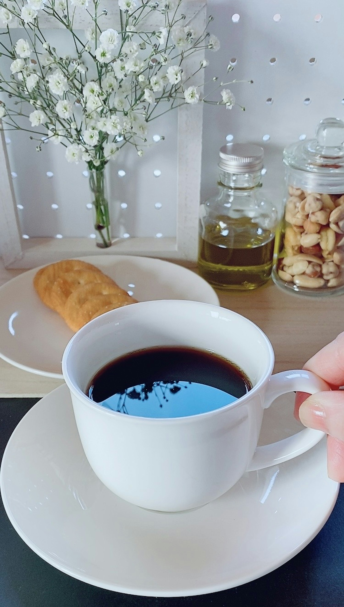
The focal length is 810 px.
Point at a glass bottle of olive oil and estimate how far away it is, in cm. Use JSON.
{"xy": [238, 223], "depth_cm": 59.4}
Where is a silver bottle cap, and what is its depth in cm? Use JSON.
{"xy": [241, 158], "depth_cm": 54.6}
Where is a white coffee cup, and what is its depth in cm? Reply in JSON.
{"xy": [180, 440], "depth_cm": 37.5}
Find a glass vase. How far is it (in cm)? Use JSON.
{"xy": [100, 207], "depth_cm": 59.9}
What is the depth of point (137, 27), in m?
0.54
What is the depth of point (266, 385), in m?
0.39
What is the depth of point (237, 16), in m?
0.55
